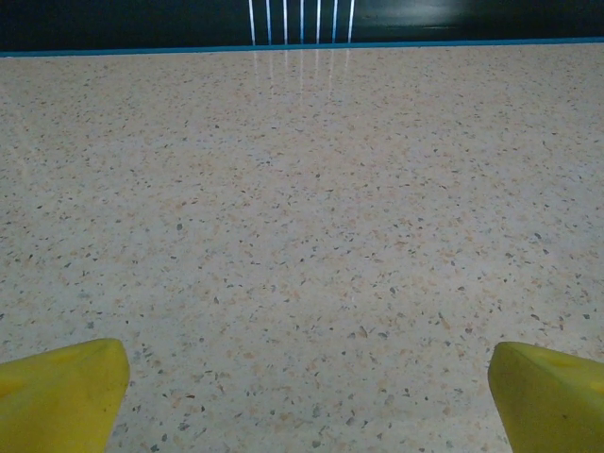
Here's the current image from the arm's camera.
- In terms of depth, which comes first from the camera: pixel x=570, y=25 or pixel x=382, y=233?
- Pixel x=382, y=233.
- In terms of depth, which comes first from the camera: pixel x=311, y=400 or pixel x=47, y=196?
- Pixel x=311, y=400.
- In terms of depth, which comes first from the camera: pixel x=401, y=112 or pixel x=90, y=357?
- Pixel x=90, y=357.
